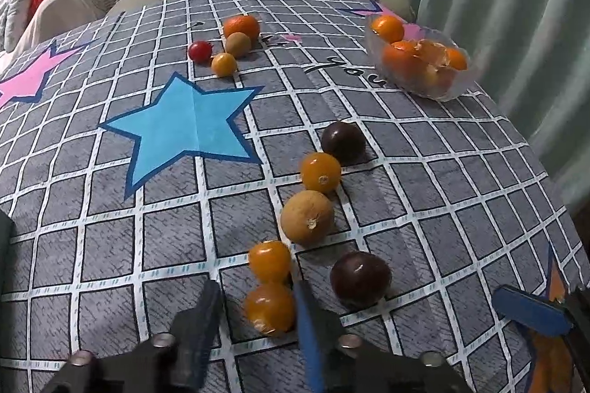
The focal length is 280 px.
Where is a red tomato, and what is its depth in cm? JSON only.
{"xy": [200, 50], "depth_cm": 22.1}
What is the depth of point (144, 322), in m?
0.117
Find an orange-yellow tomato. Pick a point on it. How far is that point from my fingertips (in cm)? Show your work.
Where the fingertips would meet: at (256, 289), depth ≈ 13.1 cm
Orange-yellow tomato: at (270, 259), depth ≈ 12.0 cm
Forward = object depth − fingertip depth = 12.0 − 13.1 = -1.1 cm
Right of the fingertips ≈ 0.6 cm
Down from the fingertips ≈ -1.6 cm
Straight-line distance = √(forward² + right² + down²) = √((-1.1)² + 0.6² + (-1.6)²) = 2.0 cm
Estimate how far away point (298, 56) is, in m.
0.237
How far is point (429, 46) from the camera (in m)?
0.181
